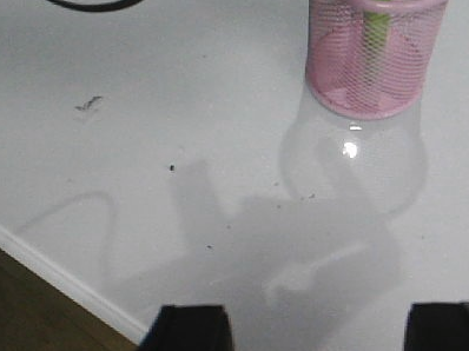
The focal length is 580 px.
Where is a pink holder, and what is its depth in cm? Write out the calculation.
Position in the image: (370, 46)
Edge pixels: (309, 20), (441, 20)
Size in the image = 441 - 309 = 132 px
Physical size ≈ 7.3 cm
Depth = focal length · physical size / size in the image = 580 · 7.3 / 132 = 32.1 cm
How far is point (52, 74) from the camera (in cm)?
38.6
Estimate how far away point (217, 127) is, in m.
0.370
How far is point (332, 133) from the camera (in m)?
0.370
